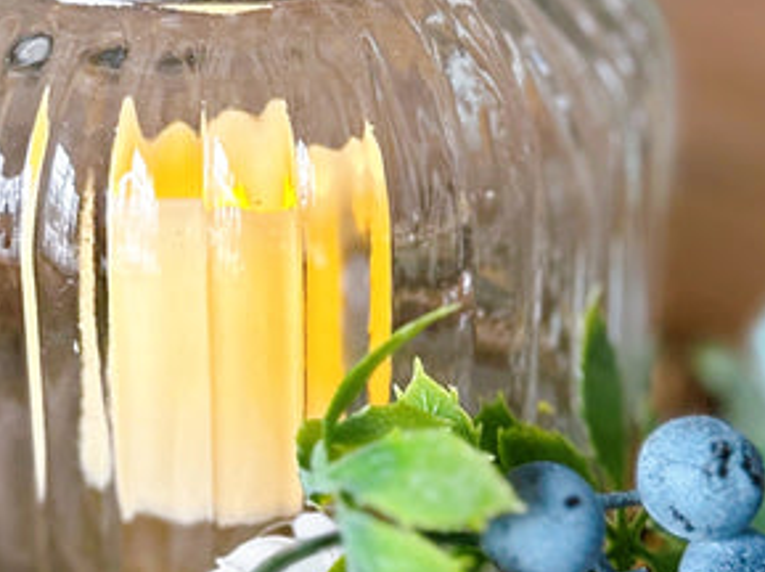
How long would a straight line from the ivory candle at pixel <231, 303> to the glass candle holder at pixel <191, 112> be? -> roughly 0.8 inches
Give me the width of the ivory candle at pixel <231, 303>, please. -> roughly 1.2 inches
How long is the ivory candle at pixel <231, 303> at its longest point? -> roughly 1.8 inches
